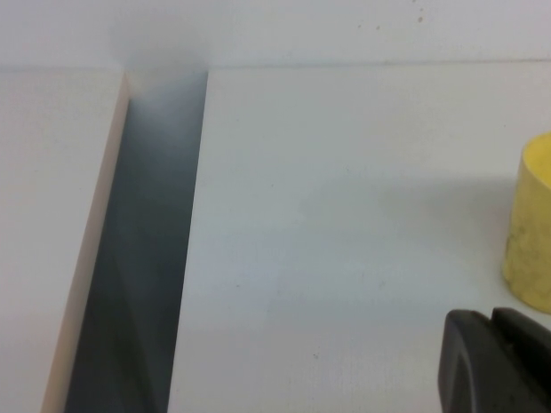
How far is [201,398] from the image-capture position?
0.285m

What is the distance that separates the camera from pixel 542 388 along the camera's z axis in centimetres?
8.3

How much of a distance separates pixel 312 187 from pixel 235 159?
2.92 inches

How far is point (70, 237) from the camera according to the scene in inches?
15.15

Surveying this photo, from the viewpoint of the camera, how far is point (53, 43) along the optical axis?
561mm

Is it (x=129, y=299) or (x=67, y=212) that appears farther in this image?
(x=129, y=299)

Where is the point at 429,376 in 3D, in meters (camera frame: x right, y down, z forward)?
(0.083, 0.091, 0.290)

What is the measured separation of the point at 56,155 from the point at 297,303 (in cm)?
26.2

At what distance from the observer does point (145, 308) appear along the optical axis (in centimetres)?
78.5

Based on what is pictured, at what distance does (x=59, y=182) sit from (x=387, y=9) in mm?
358

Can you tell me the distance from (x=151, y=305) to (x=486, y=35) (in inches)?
21.99

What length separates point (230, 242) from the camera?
14.77 inches

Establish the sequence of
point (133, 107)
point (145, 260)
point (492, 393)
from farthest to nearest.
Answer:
point (145, 260)
point (133, 107)
point (492, 393)

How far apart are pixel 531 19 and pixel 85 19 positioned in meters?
0.456

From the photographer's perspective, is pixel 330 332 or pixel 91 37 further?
pixel 91 37

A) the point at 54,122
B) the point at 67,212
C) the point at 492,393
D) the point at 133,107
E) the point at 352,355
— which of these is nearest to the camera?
the point at 492,393

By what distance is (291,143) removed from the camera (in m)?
0.472

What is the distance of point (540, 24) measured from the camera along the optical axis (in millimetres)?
566

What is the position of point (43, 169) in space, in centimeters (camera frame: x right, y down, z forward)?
(-19.2, -3.1, 44.8)

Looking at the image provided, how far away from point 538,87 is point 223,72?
326 millimetres

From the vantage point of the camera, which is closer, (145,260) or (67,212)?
(67,212)

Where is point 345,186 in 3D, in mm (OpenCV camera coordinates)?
(55, -15, 422)

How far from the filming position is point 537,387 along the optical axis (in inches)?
3.17
